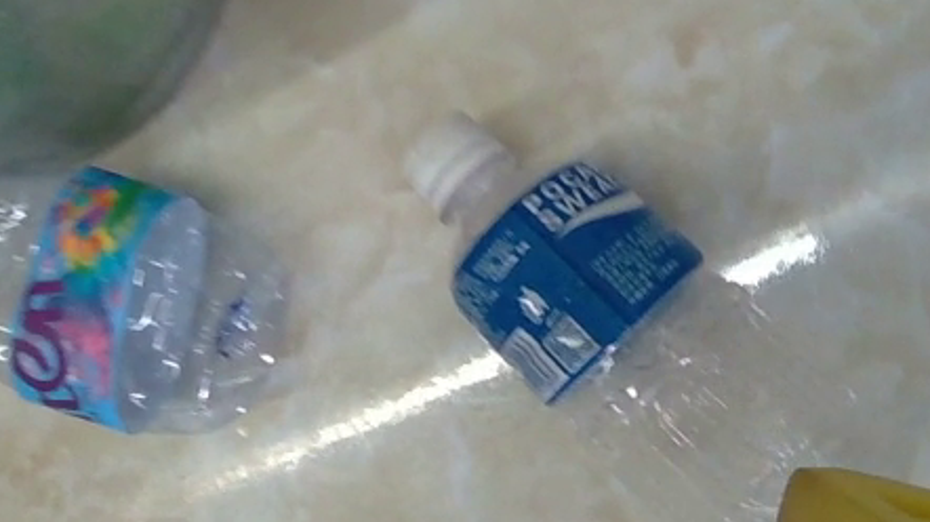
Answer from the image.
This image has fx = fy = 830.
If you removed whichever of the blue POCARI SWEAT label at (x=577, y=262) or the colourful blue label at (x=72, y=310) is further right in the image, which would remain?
The colourful blue label

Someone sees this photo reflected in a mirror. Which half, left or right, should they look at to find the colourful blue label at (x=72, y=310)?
Right

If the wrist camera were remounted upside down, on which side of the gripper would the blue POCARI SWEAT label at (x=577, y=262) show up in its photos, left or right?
Left

